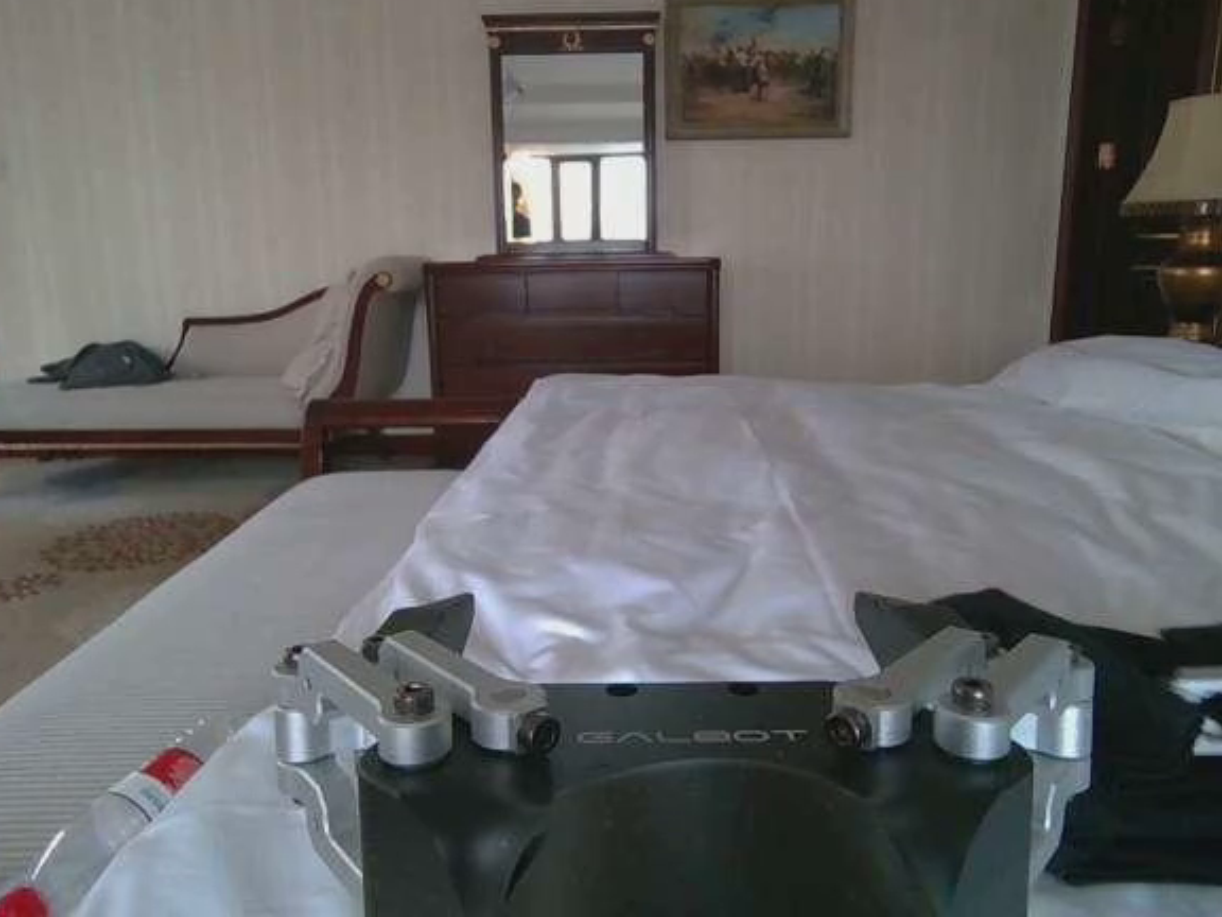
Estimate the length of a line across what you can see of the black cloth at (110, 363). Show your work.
Actual size ≈ 54.1 cm
Opposite edges: (40, 369), (163, 360)
Size in the image = √((163 − 40)² + (369 − 360)²) = 123 px
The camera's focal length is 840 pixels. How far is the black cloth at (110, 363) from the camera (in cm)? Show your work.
Distance = focal length × actual size / size in the image = 840 × 54.1 / 123 = 369.5 cm
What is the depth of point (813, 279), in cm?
369.9
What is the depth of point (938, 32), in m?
3.52
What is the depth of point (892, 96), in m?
3.57
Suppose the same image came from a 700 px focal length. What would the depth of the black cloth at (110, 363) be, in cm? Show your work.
Distance = focal length × actual size / size in the image = 700 × 54.1 / 123 = 307.9 cm
